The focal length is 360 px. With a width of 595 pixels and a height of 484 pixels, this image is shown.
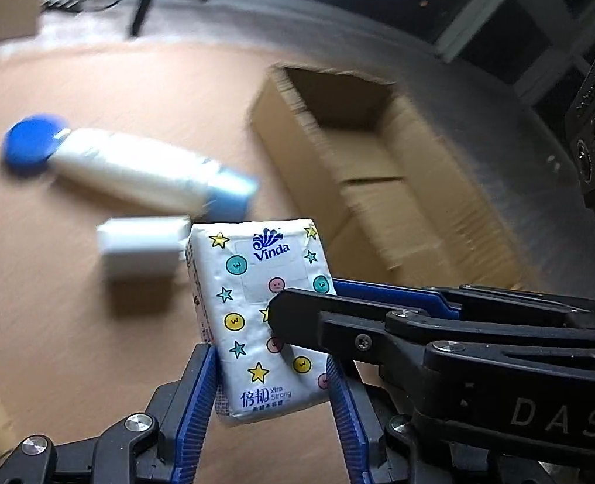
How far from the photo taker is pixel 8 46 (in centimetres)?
25.6

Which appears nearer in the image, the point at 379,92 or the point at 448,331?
the point at 448,331

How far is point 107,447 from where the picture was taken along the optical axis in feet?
0.203

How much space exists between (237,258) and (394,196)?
0.265 meters

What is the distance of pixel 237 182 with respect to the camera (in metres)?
0.244

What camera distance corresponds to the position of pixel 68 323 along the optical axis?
0.171 m

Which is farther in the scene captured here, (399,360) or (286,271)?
(286,271)

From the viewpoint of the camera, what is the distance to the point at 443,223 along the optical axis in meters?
0.347

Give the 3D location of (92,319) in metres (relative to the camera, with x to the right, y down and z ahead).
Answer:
(-0.116, 0.044, 0.179)

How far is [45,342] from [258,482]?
0.473 feet

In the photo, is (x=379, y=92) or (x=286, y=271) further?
(x=379, y=92)

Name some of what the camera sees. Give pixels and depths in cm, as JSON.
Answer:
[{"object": "brown mat", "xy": [38, 304], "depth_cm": 16.6}]

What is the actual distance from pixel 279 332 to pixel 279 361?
0.035 feet

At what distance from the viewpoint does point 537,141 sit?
1035 millimetres

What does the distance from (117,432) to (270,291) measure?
0.226ft

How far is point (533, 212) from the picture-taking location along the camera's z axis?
61.4 centimetres

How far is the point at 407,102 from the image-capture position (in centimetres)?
38.1

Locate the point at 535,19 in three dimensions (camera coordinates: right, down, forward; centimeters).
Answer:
(87.9, -81.3, 91.2)
